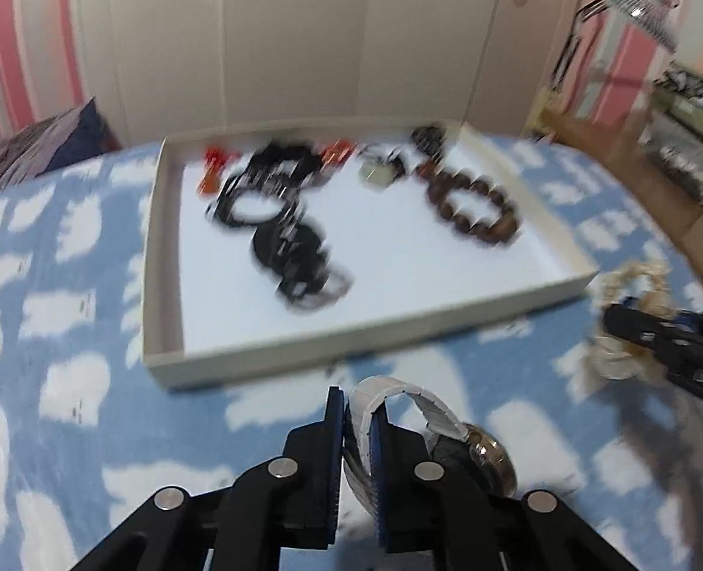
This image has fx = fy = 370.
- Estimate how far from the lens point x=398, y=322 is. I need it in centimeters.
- 20.5 cm
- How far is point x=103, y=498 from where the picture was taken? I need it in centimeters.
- 13.8 cm
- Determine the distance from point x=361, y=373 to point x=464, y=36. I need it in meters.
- 1.073 m
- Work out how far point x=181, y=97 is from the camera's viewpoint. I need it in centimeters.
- 85.4 cm
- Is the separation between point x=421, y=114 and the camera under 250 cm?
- yes
